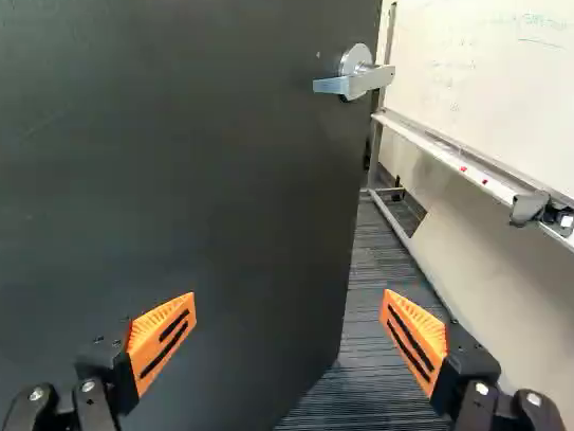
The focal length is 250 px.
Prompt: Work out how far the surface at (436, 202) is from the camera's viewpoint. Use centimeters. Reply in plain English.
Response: The z-distance from the camera to the surface at (436, 202) is 142.0 centimeters.

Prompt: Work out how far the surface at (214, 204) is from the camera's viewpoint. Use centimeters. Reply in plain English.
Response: The z-distance from the camera to the surface at (214, 204) is 35.5 centimeters.

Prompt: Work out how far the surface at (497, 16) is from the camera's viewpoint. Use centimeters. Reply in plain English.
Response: The z-distance from the camera to the surface at (497, 16) is 82.7 centimeters.

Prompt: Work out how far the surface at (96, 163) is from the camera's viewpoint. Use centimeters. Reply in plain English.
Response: The z-distance from the camera to the surface at (96, 163) is 24.9 centimeters.

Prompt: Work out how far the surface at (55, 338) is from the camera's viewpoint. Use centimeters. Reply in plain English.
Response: The z-distance from the camera to the surface at (55, 338) is 26.6 centimeters.

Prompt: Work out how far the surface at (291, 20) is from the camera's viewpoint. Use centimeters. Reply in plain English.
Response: The z-distance from the camera to the surface at (291, 20) is 34.6 centimeters.

